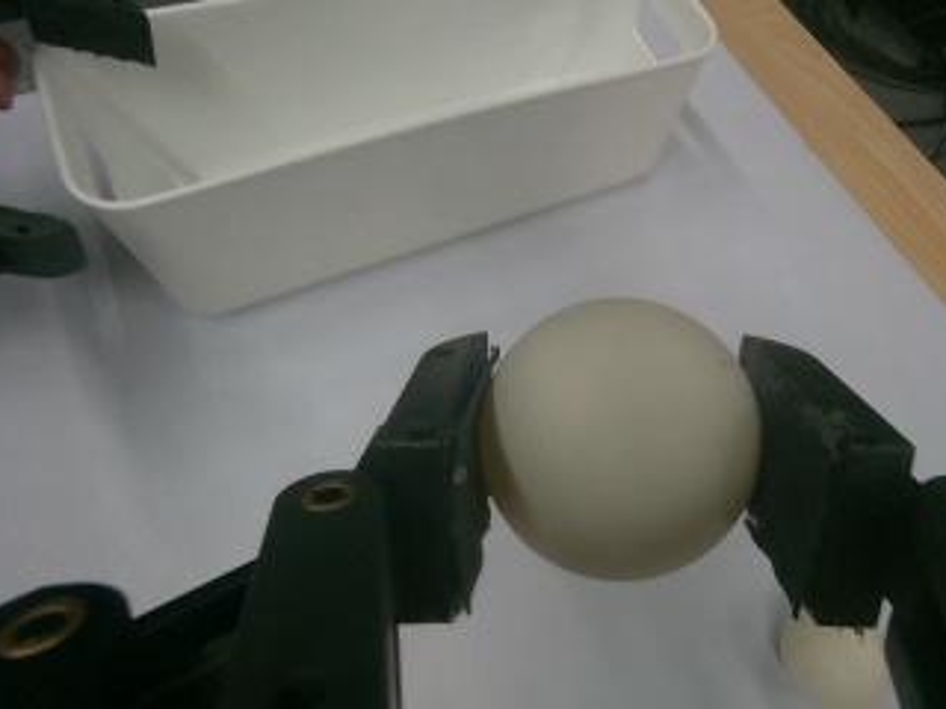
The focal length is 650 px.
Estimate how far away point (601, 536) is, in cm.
8.3
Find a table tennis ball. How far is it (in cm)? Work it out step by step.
Location: (622, 409)
Edge pixels: (619, 299), (619, 577)
Size in the image = 577 − 299 = 278 px
Real size ≈ 3.9 cm
Distance = focal length × real size ÷ size in the image = 650 × 3.9 ÷ 278 = 9.1 cm
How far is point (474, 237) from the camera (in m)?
0.35
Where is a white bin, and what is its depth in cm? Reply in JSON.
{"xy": [335, 169], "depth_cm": 25.2}
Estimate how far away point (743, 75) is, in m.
0.43
